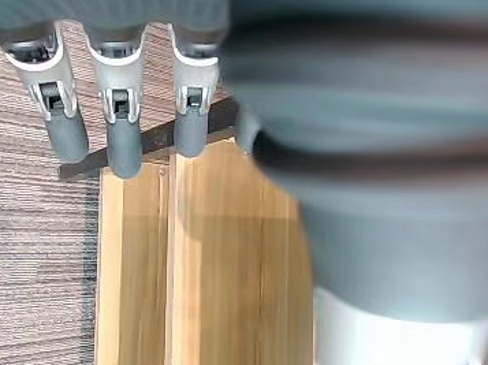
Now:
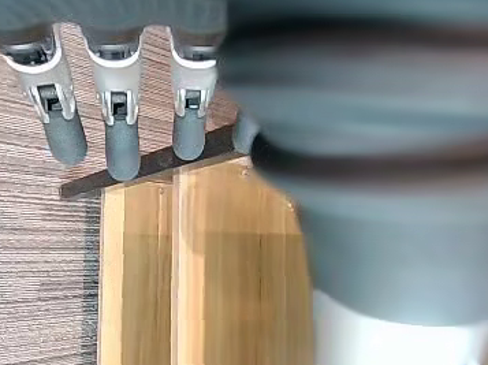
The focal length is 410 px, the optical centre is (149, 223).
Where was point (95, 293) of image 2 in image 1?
[94, 276]
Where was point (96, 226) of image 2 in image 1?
[95, 208]
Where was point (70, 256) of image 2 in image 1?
[69, 238]
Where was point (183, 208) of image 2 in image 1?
[179, 189]
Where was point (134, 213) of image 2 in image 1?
[134, 194]
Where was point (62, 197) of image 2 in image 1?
[61, 178]
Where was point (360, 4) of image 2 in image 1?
on the gripper
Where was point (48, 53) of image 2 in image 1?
on the gripper
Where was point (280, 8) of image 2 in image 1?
on the gripper
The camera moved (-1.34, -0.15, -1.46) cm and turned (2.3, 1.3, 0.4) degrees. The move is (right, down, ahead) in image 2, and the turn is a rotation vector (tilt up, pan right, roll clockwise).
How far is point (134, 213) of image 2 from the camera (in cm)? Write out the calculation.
In image 1: (134, 194)
Lens distortion: small
Without the rotation = (134, 194) rotated by (-2.3, -1.3, -0.4) degrees = (125, 211)
Disparity in x = 125 - 134 = -9 px, too small to triangulate
Depth: about 56.1 cm
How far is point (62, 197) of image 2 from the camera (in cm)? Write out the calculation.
In image 1: (61, 178)
Lens distortion: small
Without the rotation = (61, 178) rotated by (-2.3, -1.3, -0.4) degrees = (51, 195)
Disparity in x = 51 - 62 = -11 px
Pixels from centre = 51 - 149 = -98 px
Depth = (focal length * move right - pixels from centre * move ahead) / disparity = (410 * (-1.34) - (-98) * (-1.46)) / (-11) = (-549.4 - 143.08) / (-11) = -692.48 / (-11) = 63.0 cm
